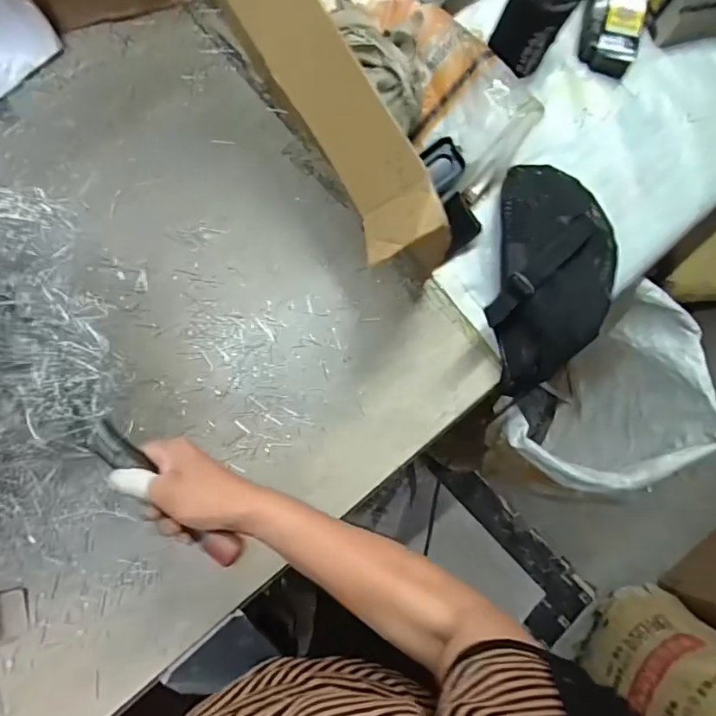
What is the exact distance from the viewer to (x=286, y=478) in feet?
1.997

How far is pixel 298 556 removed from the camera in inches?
15.39

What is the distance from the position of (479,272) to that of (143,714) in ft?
2.426

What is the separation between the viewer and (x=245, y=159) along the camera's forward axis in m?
0.665

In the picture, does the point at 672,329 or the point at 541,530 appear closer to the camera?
the point at 672,329

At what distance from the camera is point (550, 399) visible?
1.203m

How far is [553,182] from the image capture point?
602mm

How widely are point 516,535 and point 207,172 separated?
123.9cm

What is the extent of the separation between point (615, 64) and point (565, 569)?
1.272 m

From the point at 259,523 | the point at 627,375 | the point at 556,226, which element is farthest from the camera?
the point at 627,375

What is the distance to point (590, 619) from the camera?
1.340 meters

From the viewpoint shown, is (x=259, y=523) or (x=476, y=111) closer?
(x=259, y=523)

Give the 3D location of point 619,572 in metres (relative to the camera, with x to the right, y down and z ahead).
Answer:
(0.728, 0.596, 1.359)

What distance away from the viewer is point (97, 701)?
1.864 feet

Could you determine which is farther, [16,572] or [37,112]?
[37,112]

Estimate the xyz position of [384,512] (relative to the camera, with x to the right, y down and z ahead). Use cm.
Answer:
(7.2, 42.4, 134.2)

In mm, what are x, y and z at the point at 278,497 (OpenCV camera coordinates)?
(-64, 114, 397)

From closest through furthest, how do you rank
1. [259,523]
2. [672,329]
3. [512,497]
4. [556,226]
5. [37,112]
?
[259,523], [556,226], [37,112], [672,329], [512,497]

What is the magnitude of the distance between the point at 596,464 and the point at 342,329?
0.665 metres

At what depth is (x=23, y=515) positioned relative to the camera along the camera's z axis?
58.5cm

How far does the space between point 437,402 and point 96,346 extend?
1.296 ft

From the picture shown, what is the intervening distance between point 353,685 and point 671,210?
0.688 m

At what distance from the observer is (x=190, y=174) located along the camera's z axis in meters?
0.653
